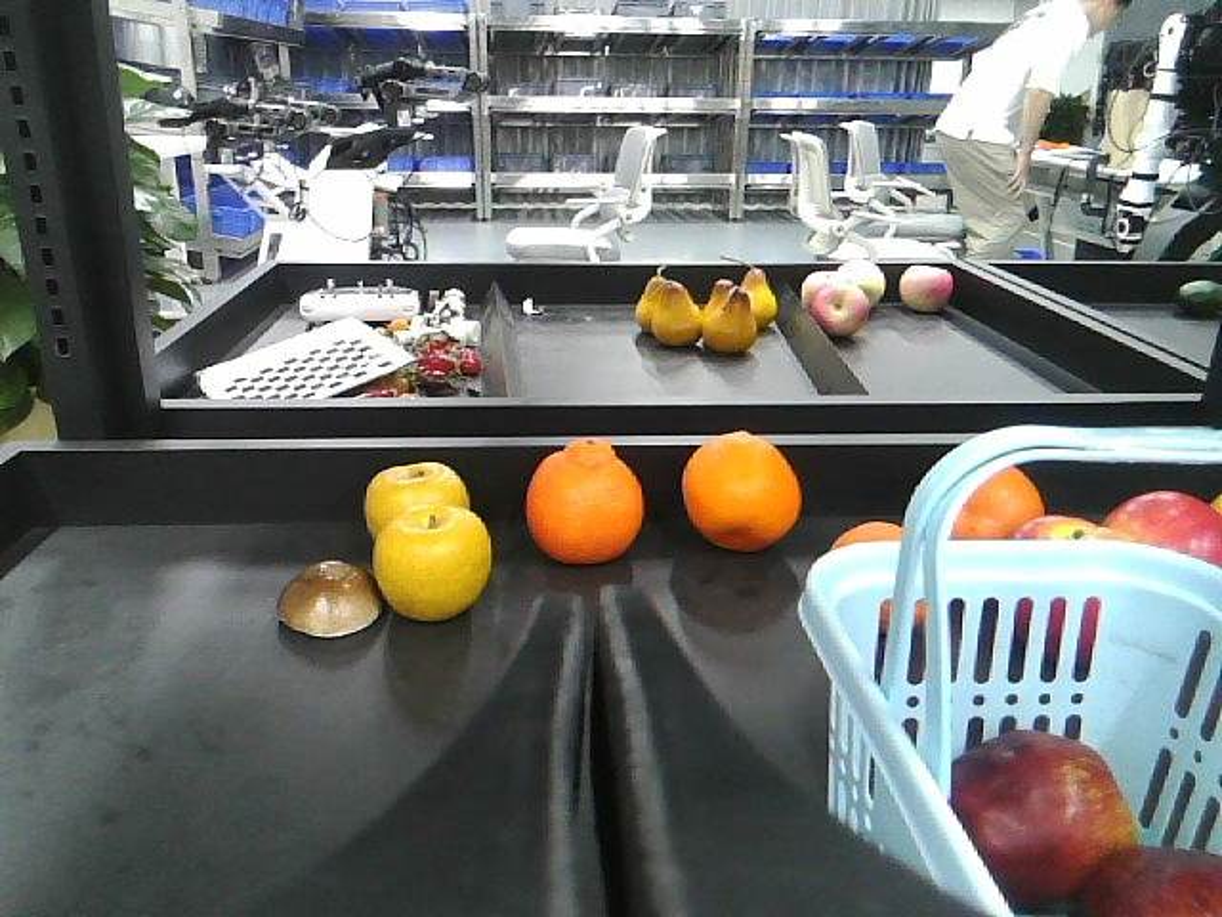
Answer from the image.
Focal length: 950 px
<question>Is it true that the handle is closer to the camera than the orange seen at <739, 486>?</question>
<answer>yes</answer>
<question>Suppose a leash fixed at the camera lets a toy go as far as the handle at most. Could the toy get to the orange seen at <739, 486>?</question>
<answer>no</answer>
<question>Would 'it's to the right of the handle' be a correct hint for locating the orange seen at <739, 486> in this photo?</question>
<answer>no</answer>
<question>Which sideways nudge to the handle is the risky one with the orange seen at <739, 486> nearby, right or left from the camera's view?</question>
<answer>left</answer>
